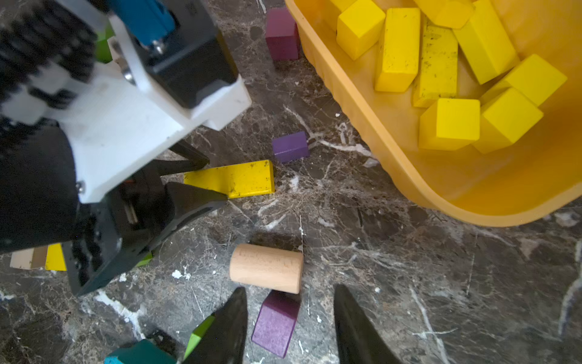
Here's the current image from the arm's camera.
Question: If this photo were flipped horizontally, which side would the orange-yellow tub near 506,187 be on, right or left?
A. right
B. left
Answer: B.

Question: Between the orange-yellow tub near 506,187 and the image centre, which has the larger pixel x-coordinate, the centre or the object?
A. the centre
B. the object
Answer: B.

